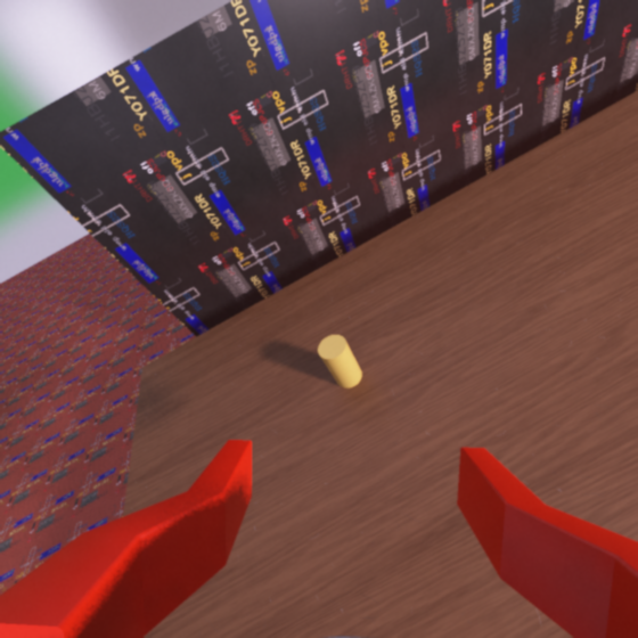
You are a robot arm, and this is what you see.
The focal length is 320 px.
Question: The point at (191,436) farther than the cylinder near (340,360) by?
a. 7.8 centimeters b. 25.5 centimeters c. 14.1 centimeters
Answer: a.

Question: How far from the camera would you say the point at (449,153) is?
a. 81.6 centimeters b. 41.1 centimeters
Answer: a.

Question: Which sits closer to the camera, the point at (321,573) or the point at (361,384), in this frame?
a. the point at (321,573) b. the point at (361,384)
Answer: a.

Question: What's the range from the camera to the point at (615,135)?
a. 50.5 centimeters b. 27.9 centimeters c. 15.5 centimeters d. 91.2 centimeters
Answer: a.

